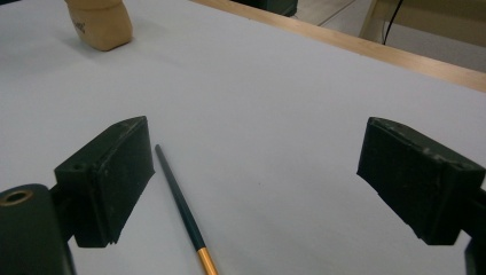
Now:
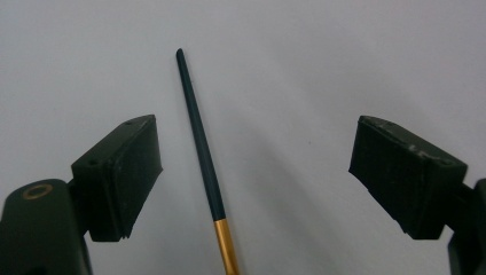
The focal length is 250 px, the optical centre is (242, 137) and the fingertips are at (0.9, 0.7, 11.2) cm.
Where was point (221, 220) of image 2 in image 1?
[204, 248]
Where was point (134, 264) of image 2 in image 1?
out of view
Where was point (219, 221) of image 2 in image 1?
[203, 249]
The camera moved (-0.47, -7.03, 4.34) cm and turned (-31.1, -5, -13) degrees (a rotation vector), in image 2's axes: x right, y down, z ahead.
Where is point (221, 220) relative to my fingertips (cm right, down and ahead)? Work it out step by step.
Match in image 1: (204, 248)
Lens distortion: small
Without the rotation = (204, 248) rotated by (31.1, 5, 13) degrees = (221, 98)
Parallax in y = 98 - 220 = -122 px
Pixels from centre = 98 - 137 = -39 px
Depth = (focal length × move down - pixels from centre × move ahead) / parallax = (250 × (-7.03) - (-39) × 4.34) / (-122) = (-1757.5 - (-169.26)) / (-122) = -1588.24 / (-122) = 13.0 cm
Right of the camera = (x - centre x) × depth / focal length = (221 - 242) × 13.0 / 250 = -1.1 cm
Down from the camera = (y - centre y) × depth / focal length = (220 - 137) × 13.0 / 250 = 4.3 cm
Offset = (right, down, depth) - fingertips = (-1.1, 4.3, 13.0) - (0.9, 0.7, 11.2) = (-2.0, 3.6, 1.8) cm
If I closed now, would that point be between the fingertips? no
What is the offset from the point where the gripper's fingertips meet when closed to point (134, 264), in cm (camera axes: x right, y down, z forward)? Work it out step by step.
Match in image 1: out of view, so can't triangulate
Depth ≈ 13.6 cm
Right of the camera = (x - centre x) × depth / focal length = (134 - 242) × 13.6 / 250 = -5.9 cm
Down from the camera = (y - centre y) × depth / focal length = (264 - 137) × 13.6 / 250 = 6.9 cm
Offset = (right, down, depth) - fingertips = (-5.9, 6.9, 13.6) - (0.9, 0.7, 11.2) = (-6.8, 6.2, 2.4) cm
If I closed now, would that point be between the fingertips? no
